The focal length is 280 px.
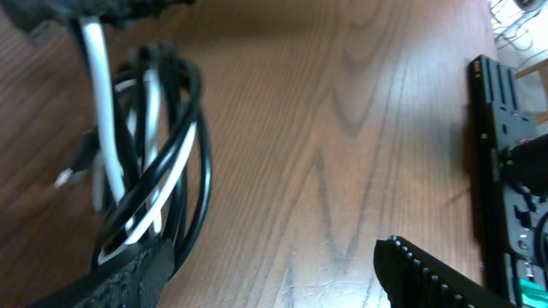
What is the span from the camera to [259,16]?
342 mm

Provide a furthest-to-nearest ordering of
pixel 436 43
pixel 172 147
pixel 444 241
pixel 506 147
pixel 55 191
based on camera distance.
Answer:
pixel 436 43 → pixel 506 147 → pixel 444 241 → pixel 55 191 → pixel 172 147

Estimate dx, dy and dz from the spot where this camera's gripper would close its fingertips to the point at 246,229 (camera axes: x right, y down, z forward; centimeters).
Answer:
(-2.4, 2.9, 13.6)

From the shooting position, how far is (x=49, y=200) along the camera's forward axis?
7.81 inches

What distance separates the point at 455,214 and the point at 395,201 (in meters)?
0.077

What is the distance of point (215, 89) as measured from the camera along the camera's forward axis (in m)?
0.279

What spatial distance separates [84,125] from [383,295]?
11.51 inches

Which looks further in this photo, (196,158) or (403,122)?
(403,122)

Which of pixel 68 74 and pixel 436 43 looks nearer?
pixel 68 74

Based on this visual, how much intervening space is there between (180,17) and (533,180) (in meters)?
0.419

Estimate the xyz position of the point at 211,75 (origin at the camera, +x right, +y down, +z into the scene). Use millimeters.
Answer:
(-66, -81, 285)

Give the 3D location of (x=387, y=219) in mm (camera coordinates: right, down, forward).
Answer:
(110, 65, 275)

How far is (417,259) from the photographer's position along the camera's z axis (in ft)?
0.256

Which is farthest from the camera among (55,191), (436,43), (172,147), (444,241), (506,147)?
(436,43)

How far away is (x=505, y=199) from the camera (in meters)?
0.293

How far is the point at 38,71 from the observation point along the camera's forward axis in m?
0.235

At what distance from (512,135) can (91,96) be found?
0.467 m

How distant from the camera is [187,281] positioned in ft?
0.667

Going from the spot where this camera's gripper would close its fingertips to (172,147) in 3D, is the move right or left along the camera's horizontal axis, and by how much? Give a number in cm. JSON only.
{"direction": "left", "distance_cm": 4.0}

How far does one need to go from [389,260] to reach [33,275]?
0.218 m

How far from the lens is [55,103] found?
22.8 cm

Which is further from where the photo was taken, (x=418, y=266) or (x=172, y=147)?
(x=172, y=147)

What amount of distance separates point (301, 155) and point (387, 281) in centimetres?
18.6

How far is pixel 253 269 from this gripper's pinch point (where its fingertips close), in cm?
13.8

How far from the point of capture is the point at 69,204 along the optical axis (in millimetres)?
201

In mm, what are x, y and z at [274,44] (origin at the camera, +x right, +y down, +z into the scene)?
(-2, -130, 329)

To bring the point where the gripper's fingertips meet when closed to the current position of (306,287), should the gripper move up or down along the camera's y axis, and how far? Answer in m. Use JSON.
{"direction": "down", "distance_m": 0.075}
